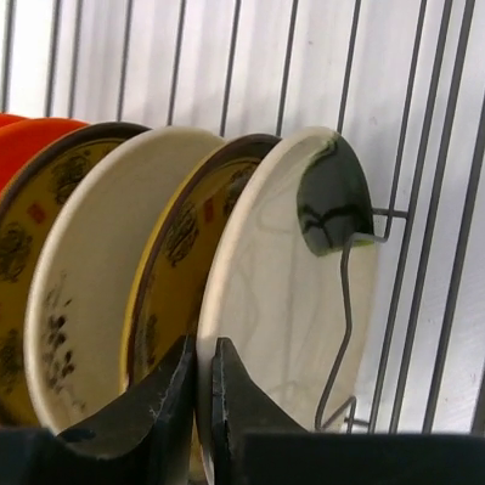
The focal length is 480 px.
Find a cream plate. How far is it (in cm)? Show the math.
Location: (100, 231)
Edge pixels: (41, 421), (158, 130)
Apparent span = √((158 - 41)² + (421 - 130)²) = 314 px
True span ≈ 10.9 cm
Depth = focal length · true span / apparent span = 480 · 10.9 / 314 = 16.7 cm
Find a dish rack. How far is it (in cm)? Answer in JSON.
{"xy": [411, 82], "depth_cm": 24.0}
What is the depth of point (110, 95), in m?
0.285
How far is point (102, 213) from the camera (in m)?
0.166
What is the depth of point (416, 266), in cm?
25.0
